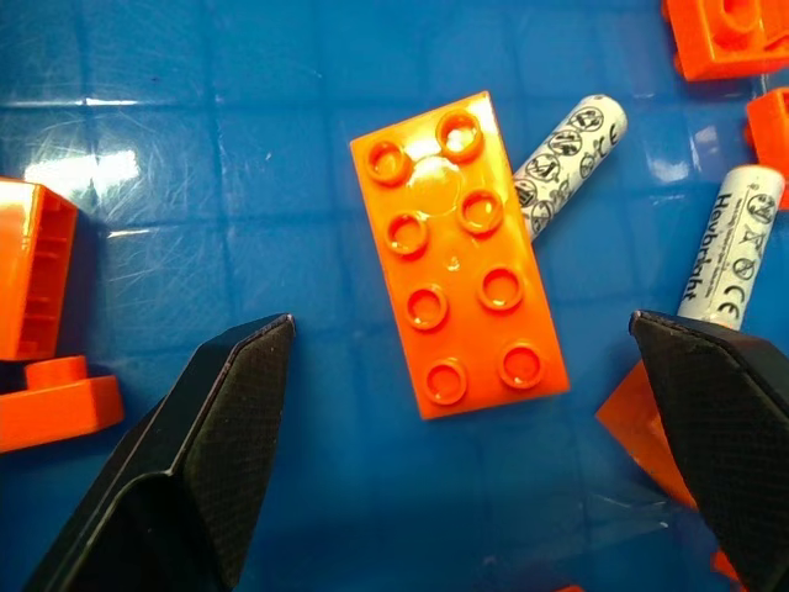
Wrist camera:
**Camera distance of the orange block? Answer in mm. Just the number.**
98

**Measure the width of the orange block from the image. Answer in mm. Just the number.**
30

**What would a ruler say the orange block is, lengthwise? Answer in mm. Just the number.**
61

